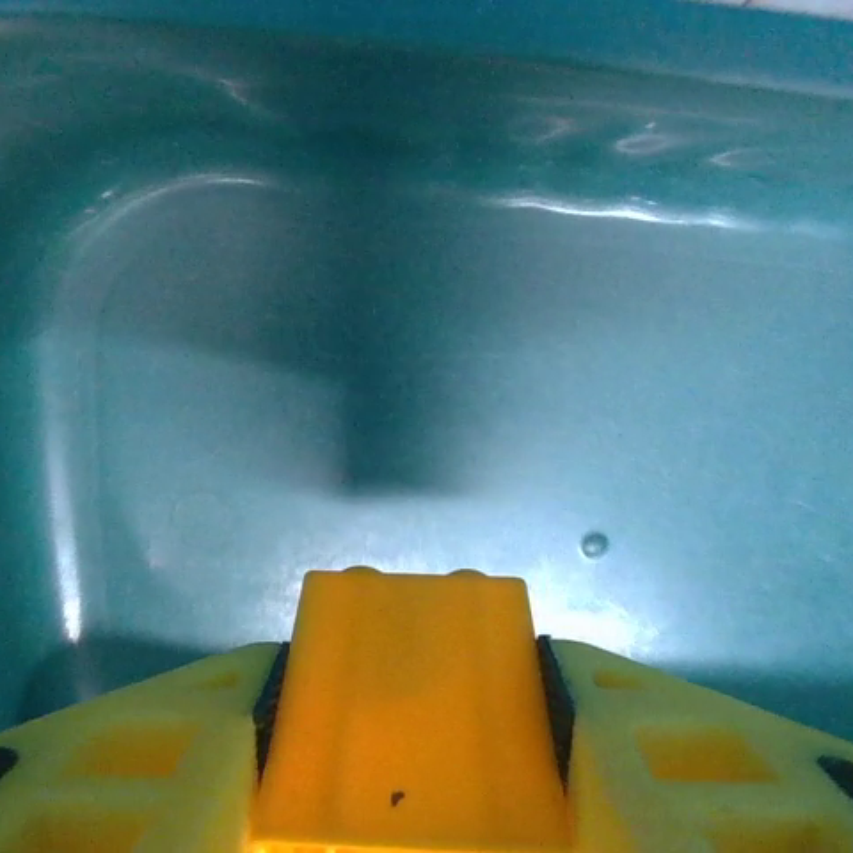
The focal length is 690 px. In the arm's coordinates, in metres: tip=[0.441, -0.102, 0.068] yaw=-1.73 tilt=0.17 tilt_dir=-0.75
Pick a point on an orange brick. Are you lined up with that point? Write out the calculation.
Orange brick: pixel (407, 685)
Going straight down, the gripper lands at: (412, 679)
Gap right in the image ~ -0.001 m
Gap up in the image ~ 0.007 m
Image right, in the arm's axes = (cos(yaw), sin(yaw)) = (cos(-1.73), sin(-1.73)) = (-0.159, -0.987)
Image up, in the arm's axes = (-sin(yaw), cos(yaw)) = (0.987, -0.159)
Move = gap right * image right + gap up * image up = -0.001 * (-0.159, -0.987) + 0.007 * (0.987, -0.159) = (0.007, 0.000) m
Goal = tip + move = (0.441, -0.102) + (0.007, 0.000) = (0.448, -0.102) m
Distance to move = sqrt(0.007**2 + 0.000**2) = 0.007 m
Lined up (within 0.02 m)? 0.007 < 0.02, so yes
